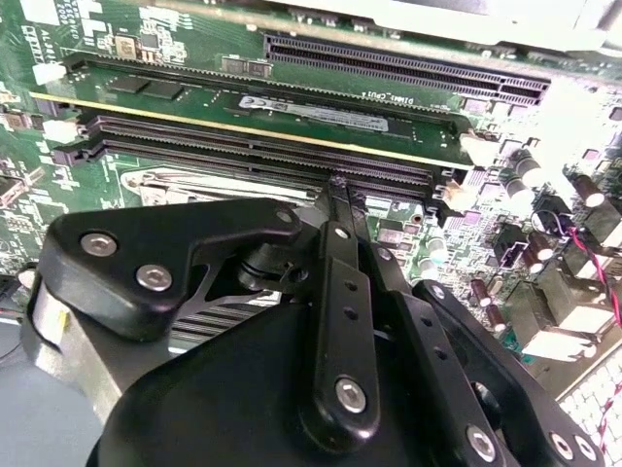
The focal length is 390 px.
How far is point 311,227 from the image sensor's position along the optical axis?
12.1 centimetres

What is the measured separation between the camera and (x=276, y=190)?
0.540ft

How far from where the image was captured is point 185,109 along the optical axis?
0.381 feet

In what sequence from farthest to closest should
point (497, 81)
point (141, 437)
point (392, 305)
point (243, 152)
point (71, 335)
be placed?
1. point (243, 152)
2. point (497, 81)
3. point (392, 305)
4. point (71, 335)
5. point (141, 437)

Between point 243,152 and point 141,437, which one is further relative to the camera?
point 243,152

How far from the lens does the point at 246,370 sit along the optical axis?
0.07 m

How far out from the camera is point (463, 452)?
60 mm

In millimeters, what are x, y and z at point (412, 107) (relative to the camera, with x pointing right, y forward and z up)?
(37, 136, 44)

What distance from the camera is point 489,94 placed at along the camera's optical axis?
0.12 metres

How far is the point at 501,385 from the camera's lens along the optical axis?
92 millimetres

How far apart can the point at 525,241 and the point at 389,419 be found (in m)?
0.12

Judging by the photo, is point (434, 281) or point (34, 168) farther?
point (34, 168)

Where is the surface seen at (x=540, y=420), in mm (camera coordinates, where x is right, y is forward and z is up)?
(48, 80, -39)

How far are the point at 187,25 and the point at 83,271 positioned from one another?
0.316 ft

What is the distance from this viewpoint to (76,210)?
0.611ft

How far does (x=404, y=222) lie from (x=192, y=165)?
0.304ft

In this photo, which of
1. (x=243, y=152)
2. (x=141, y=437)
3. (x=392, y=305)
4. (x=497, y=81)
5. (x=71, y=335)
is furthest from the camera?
(x=243, y=152)

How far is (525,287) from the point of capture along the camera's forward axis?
0.593 feet

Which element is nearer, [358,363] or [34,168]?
[358,363]

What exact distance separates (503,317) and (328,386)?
0.16m

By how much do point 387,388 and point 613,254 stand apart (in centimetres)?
12.8

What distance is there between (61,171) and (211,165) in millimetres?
72

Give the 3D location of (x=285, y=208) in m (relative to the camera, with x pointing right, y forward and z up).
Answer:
(-0.007, 0.111, 0.007)
